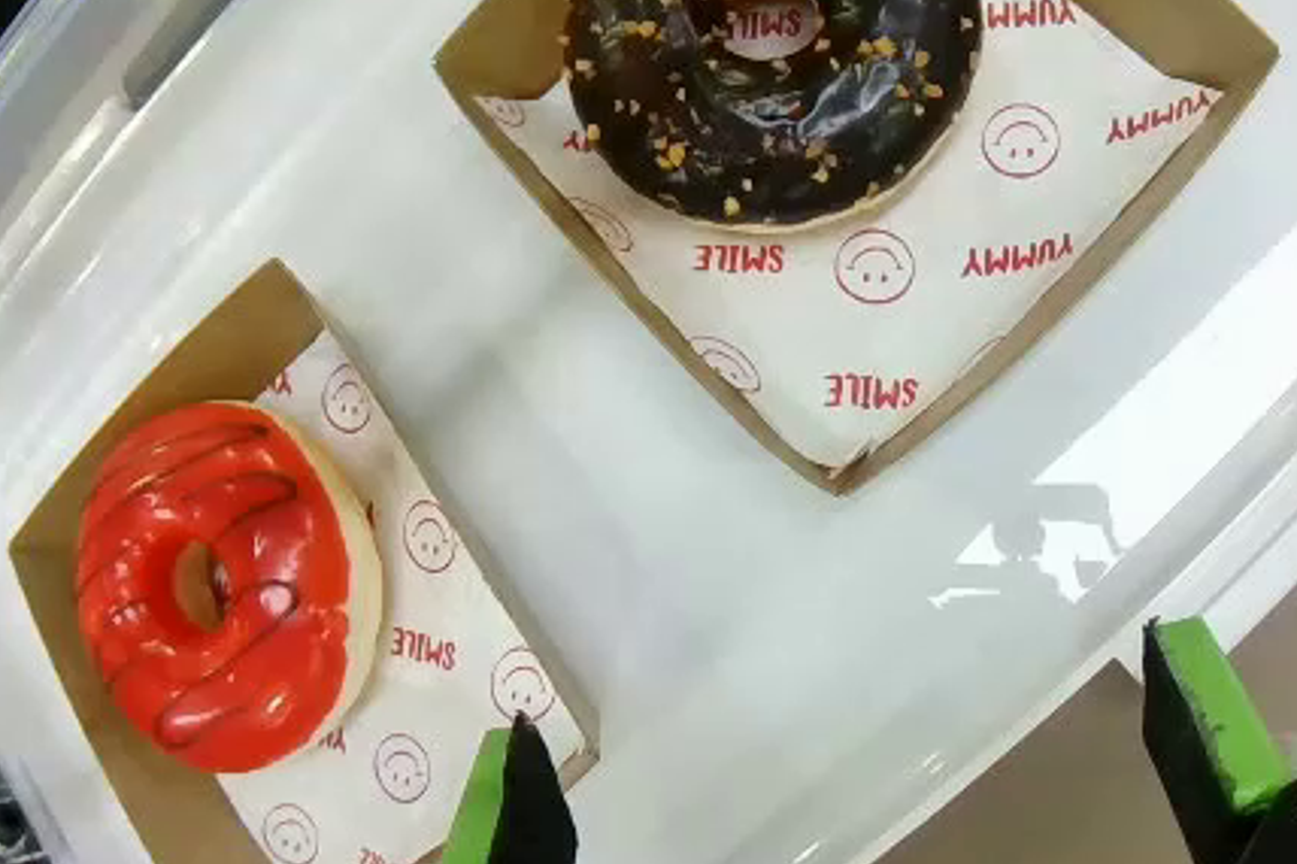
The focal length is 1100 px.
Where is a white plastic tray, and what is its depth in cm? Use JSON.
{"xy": [804, 665], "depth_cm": 23.5}
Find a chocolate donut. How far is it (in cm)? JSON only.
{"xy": [728, 137], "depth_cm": 22.5}
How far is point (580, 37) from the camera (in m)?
0.233
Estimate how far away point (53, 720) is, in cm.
27.2
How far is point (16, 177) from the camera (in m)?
0.301
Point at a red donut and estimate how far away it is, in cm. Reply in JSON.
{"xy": [231, 695], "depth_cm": 23.6}
